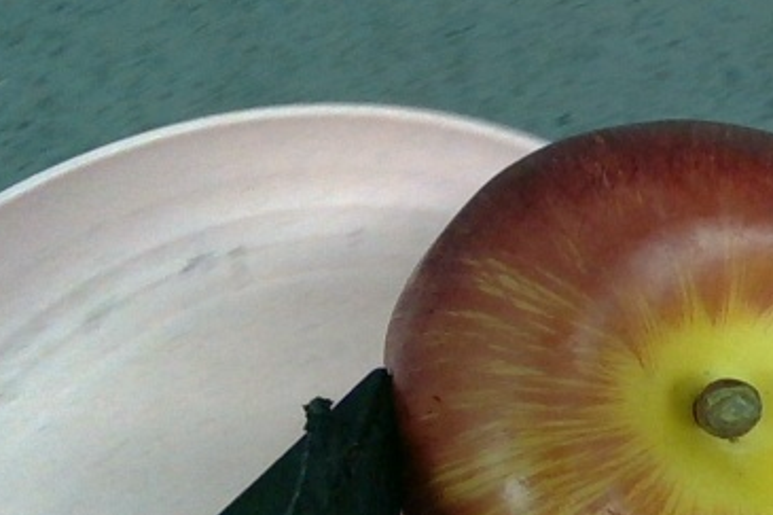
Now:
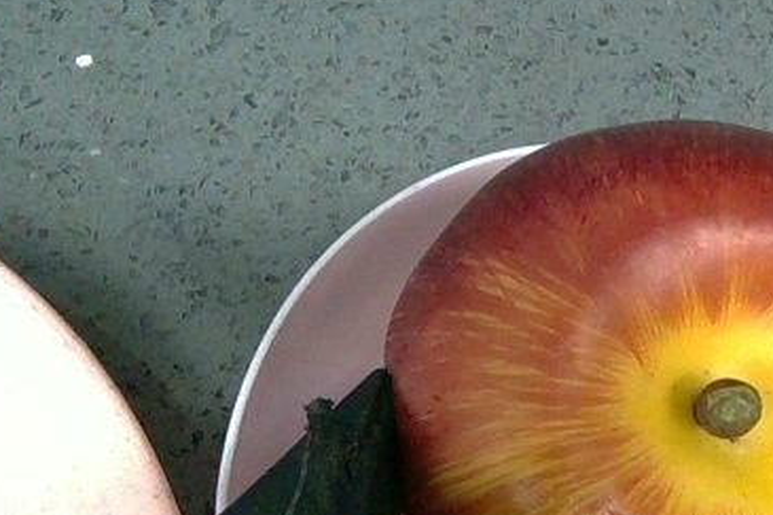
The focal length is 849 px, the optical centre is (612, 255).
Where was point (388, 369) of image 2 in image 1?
on the gripper
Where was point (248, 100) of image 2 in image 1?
out of view
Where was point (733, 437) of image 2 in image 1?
moved
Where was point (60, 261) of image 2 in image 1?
hidden
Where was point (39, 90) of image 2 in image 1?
hidden
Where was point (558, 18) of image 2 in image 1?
out of view
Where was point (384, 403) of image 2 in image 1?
on the gripper
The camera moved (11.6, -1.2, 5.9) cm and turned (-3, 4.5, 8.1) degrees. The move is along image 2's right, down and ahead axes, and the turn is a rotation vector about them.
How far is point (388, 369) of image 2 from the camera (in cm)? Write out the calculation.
In image 1: it moves with the camera, so can't triangulate
Depth by eye ≈ 9.7 cm
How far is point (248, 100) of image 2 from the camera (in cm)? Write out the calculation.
In image 1: out of view, so can't triangulate
Depth by eye ≈ 19.3 cm
